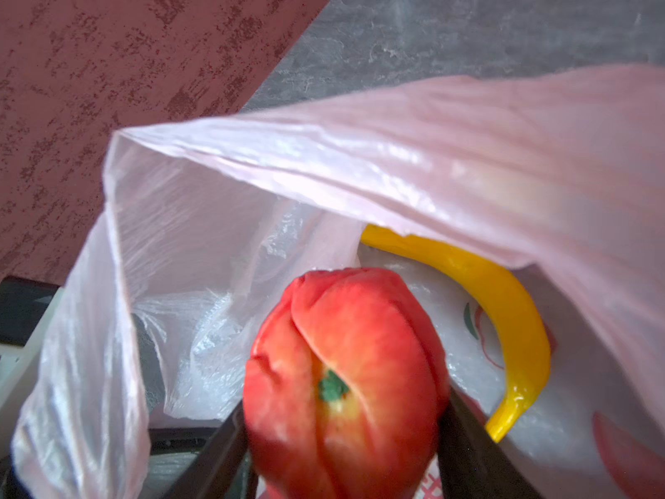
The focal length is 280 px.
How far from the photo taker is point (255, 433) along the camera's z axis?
79 mm

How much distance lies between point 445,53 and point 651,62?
0.162m

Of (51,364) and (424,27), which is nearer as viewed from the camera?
(51,364)

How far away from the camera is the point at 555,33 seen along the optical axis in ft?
0.793

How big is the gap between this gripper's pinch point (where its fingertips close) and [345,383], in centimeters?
2.9

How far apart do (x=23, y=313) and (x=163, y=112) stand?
332 mm

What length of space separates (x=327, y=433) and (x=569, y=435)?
183mm

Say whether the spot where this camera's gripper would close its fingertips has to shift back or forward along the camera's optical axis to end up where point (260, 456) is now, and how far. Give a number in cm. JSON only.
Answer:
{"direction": "back", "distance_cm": 2.1}

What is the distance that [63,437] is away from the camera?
9.6cm

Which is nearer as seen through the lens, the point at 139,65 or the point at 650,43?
the point at 650,43

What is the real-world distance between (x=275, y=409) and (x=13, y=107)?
17.12 inches

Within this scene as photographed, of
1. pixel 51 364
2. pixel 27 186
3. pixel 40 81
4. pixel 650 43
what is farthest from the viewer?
pixel 27 186

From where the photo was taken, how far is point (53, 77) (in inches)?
12.25

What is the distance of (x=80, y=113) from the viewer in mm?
341

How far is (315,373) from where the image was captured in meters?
0.074

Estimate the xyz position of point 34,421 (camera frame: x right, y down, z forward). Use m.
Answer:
(-0.096, 0.052, 0.097)

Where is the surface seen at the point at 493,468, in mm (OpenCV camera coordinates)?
(38, 49, 66)

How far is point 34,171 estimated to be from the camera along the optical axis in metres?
0.345

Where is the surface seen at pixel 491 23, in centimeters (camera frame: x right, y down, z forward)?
(16.2, -21.5, 27.2)

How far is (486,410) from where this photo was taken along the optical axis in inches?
7.21

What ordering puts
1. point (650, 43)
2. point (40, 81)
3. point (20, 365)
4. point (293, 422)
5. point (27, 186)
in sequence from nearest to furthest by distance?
1. point (293, 422)
2. point (20, 365)
3. point (650, 43)
4. point (40, 81)
5. point (27, 186)

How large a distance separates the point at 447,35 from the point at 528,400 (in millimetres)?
324

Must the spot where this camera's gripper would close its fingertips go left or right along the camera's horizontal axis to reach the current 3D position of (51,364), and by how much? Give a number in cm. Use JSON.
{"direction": "left", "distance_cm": 9.6}

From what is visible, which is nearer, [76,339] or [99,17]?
[76,339]

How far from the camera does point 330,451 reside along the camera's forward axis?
0.226 ft

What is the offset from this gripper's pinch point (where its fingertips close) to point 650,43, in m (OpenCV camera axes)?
(0.249, -0.201, 0.112)

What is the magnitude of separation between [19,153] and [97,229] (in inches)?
14.33
